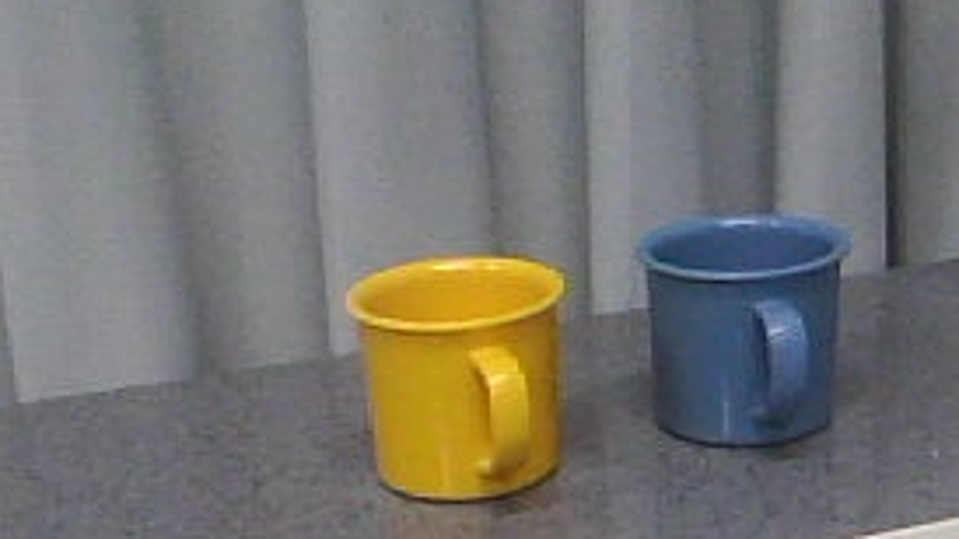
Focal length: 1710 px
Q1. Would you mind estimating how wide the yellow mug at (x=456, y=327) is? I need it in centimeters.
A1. Approx. 6.7 cm.

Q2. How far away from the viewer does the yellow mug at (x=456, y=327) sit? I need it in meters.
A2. Approx. 0.576 m.

